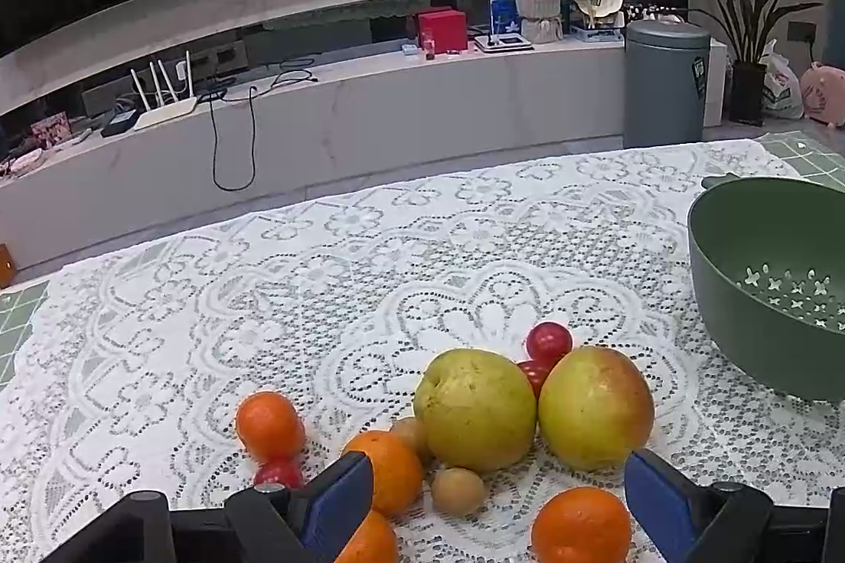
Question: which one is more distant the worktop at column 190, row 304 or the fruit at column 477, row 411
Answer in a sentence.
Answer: Of the worktop at column 190, row 304 and the fruit at column 477, row 411, the camera is farther from the worktop.

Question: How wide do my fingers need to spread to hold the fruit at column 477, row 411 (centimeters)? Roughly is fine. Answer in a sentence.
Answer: Side to side, the width of the fruit at column 477, row 411 is about 6 cm.

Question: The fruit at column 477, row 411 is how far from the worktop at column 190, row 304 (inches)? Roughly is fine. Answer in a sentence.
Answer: The distance of the worktop at column 190, row 304 from the fruit at column 477, row 411 is about 13 in.

